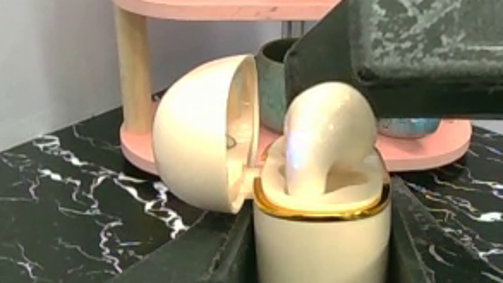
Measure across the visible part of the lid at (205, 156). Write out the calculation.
Real size ≈ 2.3 cm
Endpoints: (205, 64), (205, 208)
Size in the image = 208 − 64 = 144 px
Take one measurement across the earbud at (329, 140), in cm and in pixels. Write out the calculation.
Real size ≈ 1.5 cm
Endpoints: (285, 140), (375, 140)
Size in the image = 375 − 285 = 90 px
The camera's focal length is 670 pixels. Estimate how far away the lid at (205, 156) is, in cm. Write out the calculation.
Distance = focal length × real size ÷ size in the image = 670 × 2.3 ÷ 144 = 10.7 cm
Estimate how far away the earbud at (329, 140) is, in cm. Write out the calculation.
Distance = focal length × real size ÷ size in the image = 670 × 1.5 ÷ 90 = 11.2 cm
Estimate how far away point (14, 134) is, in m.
0.741
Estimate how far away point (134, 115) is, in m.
0.715
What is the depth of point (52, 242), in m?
0.590
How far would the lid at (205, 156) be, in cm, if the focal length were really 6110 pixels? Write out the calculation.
Distance = focal length × real size ÷ size in the image = 6110 × 2.3 ÷ 144 = 97.6 cm
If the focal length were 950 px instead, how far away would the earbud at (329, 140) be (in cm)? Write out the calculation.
Distance = focal length × real size ÷ size in the image = 950 × 1.5 ÷ 90 = 15.8 cm
